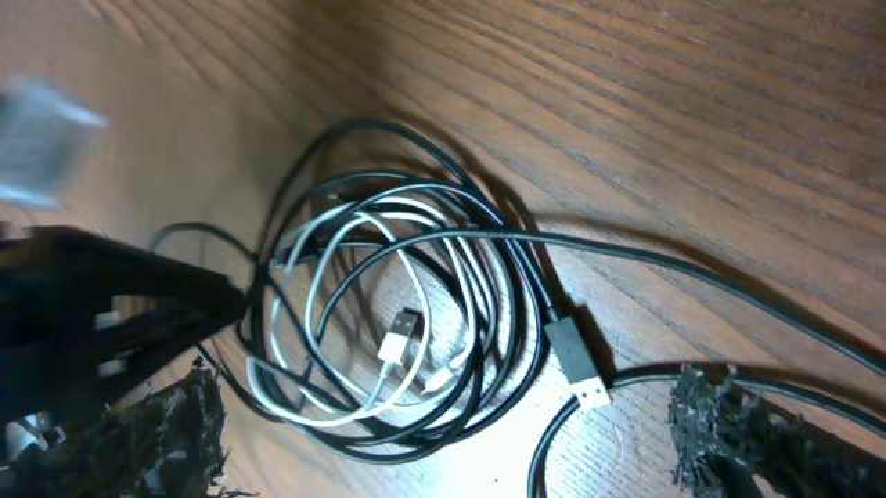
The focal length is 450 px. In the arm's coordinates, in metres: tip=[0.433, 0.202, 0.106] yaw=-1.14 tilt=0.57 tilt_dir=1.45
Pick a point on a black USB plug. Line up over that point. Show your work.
Black USB plug: pixel (573, 354)
Where the gripper would land: (567, 295)
Error right in the image ≈ 0.006 m
Error up in the image ≈ -0.024 m
Image right, in the arm's axes = (cos(yaw), sin(yaw)) = (cos(-1.14), sin(-1.14)) = (0.418, -0.909)
Image up, in the arm's axes = (-sin(yaw), cos(yaw)) = (0.909, 0.418)
Move = error right × image right + error up × image up = 0.006 × (0.418, -0.909) + (-0.024) × (0.909, 0.418) = (-0.019, -0.015) m
Goal = tip + move = (0.433, 0.202) + (-0.019, -0.015) = (0.414, 0.187) m
Distance to move = √((-0.019)² + (-0.015)²) = 0.024 m
Already lined up (within 0.02 m)? 0.024 ≥ 0.02, so no
